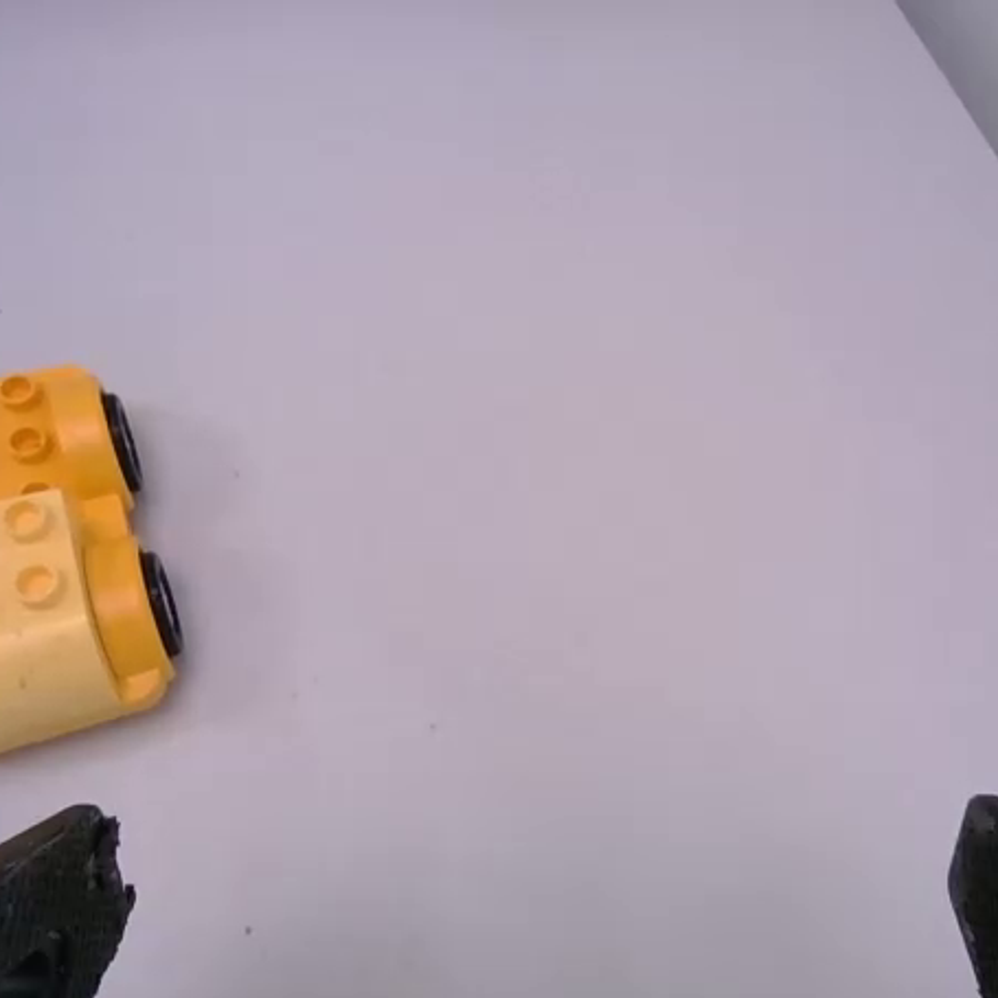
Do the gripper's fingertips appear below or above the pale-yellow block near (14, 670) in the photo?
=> Below
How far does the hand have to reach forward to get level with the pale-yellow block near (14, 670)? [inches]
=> Approximately 3.0 in
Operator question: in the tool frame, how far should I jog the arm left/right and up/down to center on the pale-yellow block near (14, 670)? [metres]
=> 0.108 m left / 0.029 m down
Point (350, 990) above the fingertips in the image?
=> No
